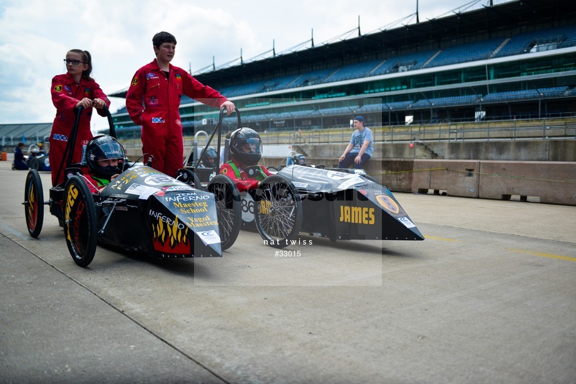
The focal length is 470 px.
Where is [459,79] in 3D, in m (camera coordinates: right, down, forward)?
(14.16, -9.31, 38.75)

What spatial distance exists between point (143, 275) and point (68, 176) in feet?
6.26

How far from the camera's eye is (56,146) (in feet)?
19.4

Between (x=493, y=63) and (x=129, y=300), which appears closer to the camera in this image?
(x=129, y=300)

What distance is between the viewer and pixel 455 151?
18641 millimetres

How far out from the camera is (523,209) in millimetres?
8805

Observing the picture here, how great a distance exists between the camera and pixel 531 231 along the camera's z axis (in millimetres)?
6320

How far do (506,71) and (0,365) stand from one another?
39923 millimetres

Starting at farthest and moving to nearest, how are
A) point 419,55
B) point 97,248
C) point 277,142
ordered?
point 419,55, point 277,142, point 97,248

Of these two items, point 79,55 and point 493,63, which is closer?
point 79,55

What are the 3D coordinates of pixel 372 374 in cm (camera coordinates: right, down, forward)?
(38, 83, 213)

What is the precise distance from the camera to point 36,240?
529 cm

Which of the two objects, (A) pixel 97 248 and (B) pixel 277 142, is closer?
(A) pixel 97 248

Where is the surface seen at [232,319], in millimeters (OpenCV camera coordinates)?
(-330, 758, 2799)

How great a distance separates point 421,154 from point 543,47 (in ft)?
71.9

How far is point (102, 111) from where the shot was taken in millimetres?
5793

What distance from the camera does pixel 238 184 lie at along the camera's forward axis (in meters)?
5.46

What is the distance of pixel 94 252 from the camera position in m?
3.87

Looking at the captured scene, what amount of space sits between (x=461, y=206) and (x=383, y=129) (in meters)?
14.6

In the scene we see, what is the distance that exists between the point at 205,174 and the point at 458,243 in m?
4.55

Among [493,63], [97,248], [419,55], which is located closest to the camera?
[97,248]

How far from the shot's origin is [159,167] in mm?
5520

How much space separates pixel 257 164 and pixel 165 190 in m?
1.87
